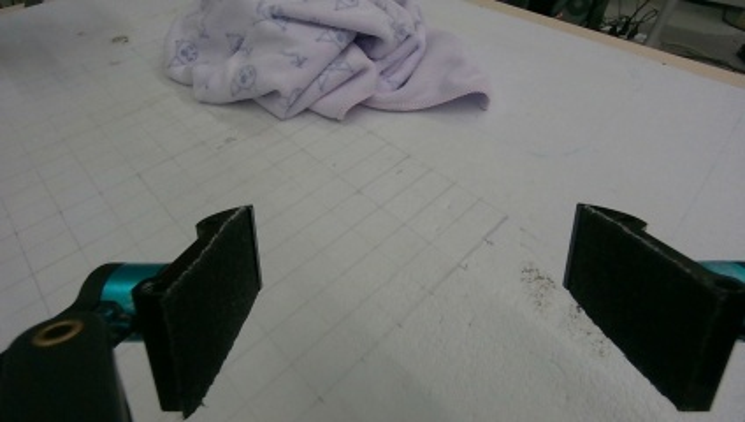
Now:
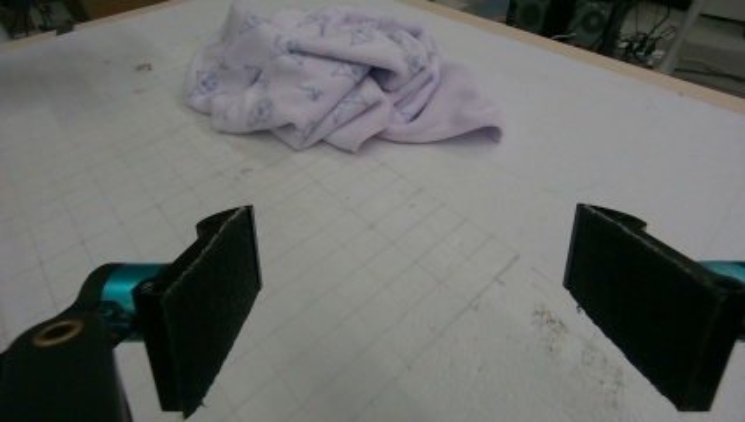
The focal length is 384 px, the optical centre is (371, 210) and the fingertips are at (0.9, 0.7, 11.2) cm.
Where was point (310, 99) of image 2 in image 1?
[294, 65]
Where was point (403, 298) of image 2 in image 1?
[392, 258]
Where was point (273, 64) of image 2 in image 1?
[255, 30]
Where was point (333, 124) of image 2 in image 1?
[318, 91]
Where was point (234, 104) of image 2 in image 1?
[216, 73]
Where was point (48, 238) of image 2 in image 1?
[22, 208]
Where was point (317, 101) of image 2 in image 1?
[302, 67]
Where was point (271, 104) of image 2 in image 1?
[254, 71]
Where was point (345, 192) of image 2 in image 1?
[332, 159]
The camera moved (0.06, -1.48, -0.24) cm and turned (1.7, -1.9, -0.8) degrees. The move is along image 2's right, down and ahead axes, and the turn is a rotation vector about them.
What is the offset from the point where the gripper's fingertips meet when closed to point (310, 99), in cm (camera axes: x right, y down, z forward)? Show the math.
Same point in image 1: (294, 65)
Lens distortion: small
Without the rotation = (294, 65) rotated by (-1.7, 1.9, 0.8) degrees = (310, 78)
Parallax in y = 78 − 99 = -21 px
Pixels from centre = 78 − 210 = -132 px
Depth = (focal length × move down − pixels from centre × move ahead) / parallax = (384 × (-1.48) − (-132) × (-0.24)) / (-21) = (-568.32 − 31.68) / (-21) = -600 / (-21) = 28.6 cm
Right of the camera = (x − centre x) × depth / focal length = (310 − 371) × 28.6 / 384 = -4.5 cm
Down from the camera = (y − centre y) × depth / focal length = (99 − 210) × 28.6 / 384 = -8.3 cm
From the fingertips = (right, down, depth) − fingertips = (-4.5, -8.3, 28.6) − (0.9, 0.7, 11.2) = (-5.4, -9.0, 17.4) cm
Is that point where the fingertips would close? no
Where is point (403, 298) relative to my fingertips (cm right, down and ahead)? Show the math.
Same point in image 1: (392, 258)
Lens distortion: small
Without the rotation = (392, 258) rotated by (-1.7, 1.9, 0.8) degrees = (404, 270)
Parallax in y = 270 − 298 = -28 px
Pixels from centre = 270 − 210 = 60 px
Depth = (focal length × move down − pixels from centre × move ahead) / parallax = (384 × (-1.48) − 60 × (-0.24)) / (-28) = (-568.32 − (-14.4)) / (-28) = -553.92 / (-28) = 19.8 cm
Right of the camera = (x − centre x) × depth / focal length = (403 − 371) × 19.8 / 384 = 1.7 cm
Down from the camera = (y − centre y) × depth / focal length = (298 − 210) × 19.8 / 384 = 4.5 cm
From the fingertips = (right, down, depth) − fingertips = (1.7, 4.5, 19.8) − (0.9, 0.7, 11.2) = (0.8, 3.8, 8.6) cm
Is that point where the fingertips would close? no
